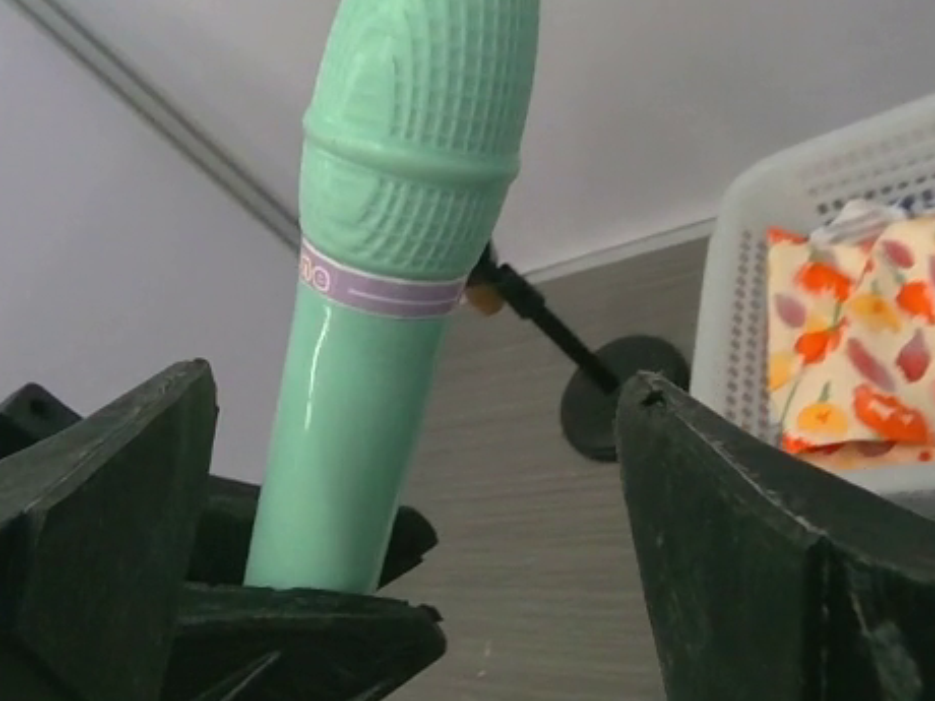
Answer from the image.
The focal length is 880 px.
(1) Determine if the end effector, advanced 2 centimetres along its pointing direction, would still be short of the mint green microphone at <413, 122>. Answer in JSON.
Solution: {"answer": true}
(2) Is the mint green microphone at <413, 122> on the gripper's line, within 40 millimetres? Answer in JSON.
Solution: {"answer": true}
